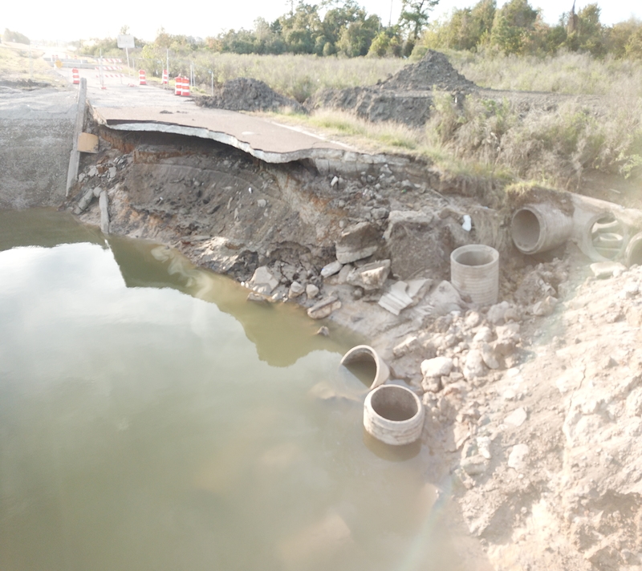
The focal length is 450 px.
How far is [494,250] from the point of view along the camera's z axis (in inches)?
274

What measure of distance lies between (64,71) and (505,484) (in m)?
32.1

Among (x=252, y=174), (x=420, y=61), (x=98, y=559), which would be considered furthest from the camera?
(x=420, y=61)

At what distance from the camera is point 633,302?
524cm

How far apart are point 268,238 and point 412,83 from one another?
9098mm

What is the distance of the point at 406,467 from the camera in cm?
497

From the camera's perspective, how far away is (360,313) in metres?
7.39

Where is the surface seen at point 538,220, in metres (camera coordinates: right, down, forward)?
(3.43, -1.02, 7.04)

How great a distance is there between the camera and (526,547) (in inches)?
155

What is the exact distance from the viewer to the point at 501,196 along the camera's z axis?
773 centimetres

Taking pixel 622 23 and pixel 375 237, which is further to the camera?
pixel 622 23

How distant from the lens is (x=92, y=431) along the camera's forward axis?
5355mm

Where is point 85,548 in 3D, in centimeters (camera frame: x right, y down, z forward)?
(-218, 244, 415)

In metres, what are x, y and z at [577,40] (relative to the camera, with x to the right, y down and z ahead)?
(14.06, -13.45, 24.56)

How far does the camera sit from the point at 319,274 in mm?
8188

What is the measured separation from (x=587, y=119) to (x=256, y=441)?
7.91m

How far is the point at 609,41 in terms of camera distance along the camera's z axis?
23.9m

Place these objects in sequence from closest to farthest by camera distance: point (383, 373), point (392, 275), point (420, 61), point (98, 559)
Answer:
1. point (98, 559)
2. point (383, 373)
3. point (392, 275)
4. point (420, 61)

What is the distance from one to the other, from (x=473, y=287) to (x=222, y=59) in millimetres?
23144

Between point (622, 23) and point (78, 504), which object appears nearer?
point (78, 504)

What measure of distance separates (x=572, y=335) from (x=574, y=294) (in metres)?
0.98

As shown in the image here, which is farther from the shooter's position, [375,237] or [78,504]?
[375,237]

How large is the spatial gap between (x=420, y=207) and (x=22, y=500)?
6.86m
